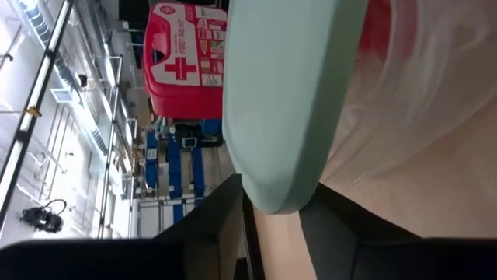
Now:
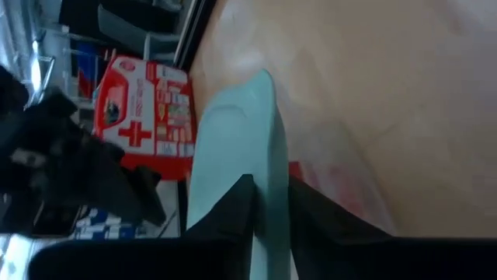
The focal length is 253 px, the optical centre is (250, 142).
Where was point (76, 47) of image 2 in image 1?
[136, 39]
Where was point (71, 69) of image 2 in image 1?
[136, 62]
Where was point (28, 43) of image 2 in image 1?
[100, 44]
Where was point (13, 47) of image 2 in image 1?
[90, 51]
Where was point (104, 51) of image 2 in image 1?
hidden
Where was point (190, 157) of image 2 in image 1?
hidden
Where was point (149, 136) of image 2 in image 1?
[194, 69]
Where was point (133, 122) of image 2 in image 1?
[177, 58]
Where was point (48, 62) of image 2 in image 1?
[117, 59]
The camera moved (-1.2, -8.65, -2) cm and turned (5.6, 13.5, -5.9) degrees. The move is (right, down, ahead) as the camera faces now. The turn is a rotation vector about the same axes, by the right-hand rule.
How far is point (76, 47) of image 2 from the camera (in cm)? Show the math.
In image 1: (136, 39)
Lens distortion: small
Without the rotation = (136, 39) rotated by (-5.6, -13.5, 5.9) degrees = (73, 39)
Shift in y = 39 - 47 = -8 px, too small to triangulate
Depth ~ 394.9 cm
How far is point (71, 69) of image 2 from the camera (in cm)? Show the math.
In image 1: (136, 62)
Lens distortion: small
Without the rotation = (136, 62) rotated by (-5.6, -13.5, 5.9) degrees = (69, 63)
Shift in y = 63 - 69 = -6 px, too small to triangulate
Depth ~ 402.8 cm
